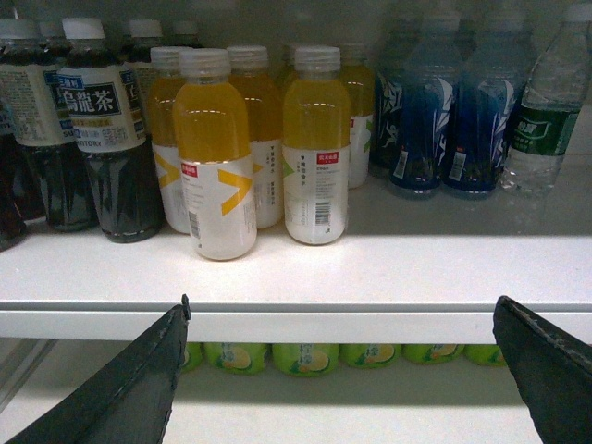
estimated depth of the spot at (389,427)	483 millimetres.
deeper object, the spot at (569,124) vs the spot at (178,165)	The spot at (569,124).
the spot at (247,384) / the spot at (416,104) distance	446 millimetres.
